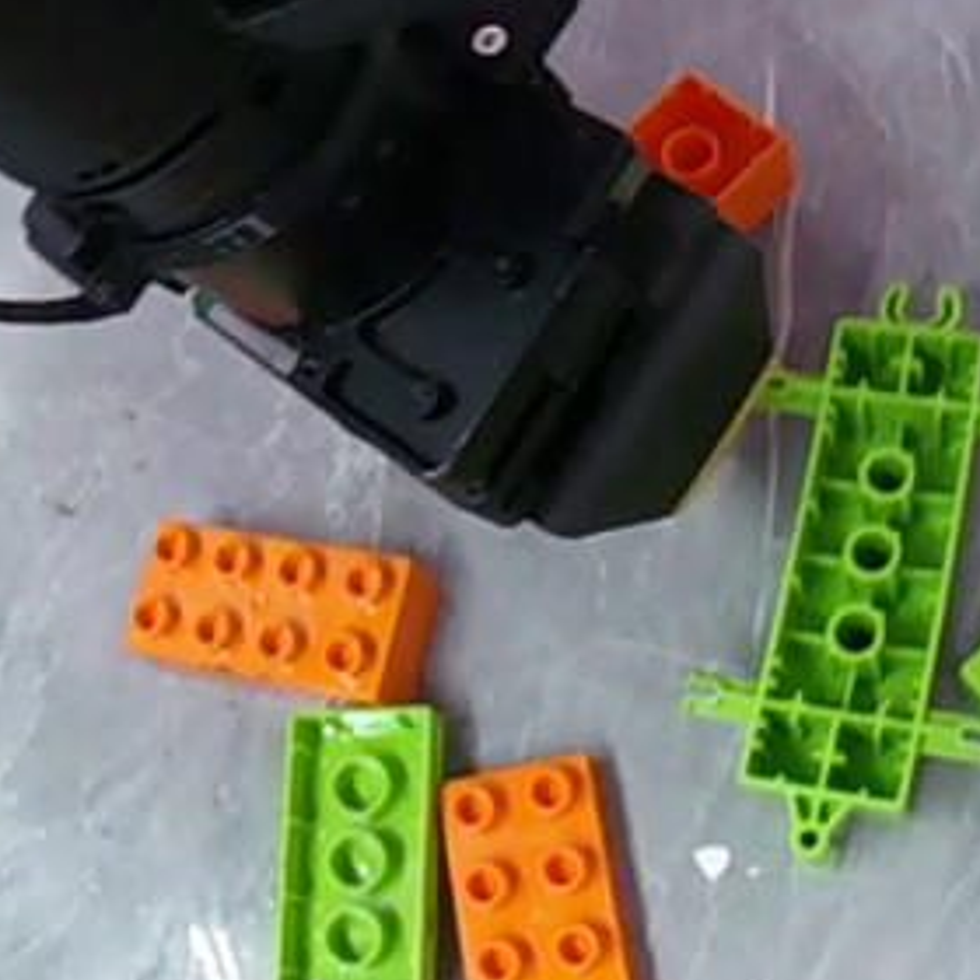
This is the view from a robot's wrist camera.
(1) Relative to the lime oblong brick at pixel [362, 845], is the long orange brick at pixel [278, 607] up or down in the image?
Solution: up
(2) Is the long orange brick at pixel [278, 607] less than 7.5cm in width?
Solution: Yes
(3) To get the long orange brick at pixel [278, 607] to the horizontal middle of the wrist-camera image, which way does it need to be moved sideways?
Solution: right
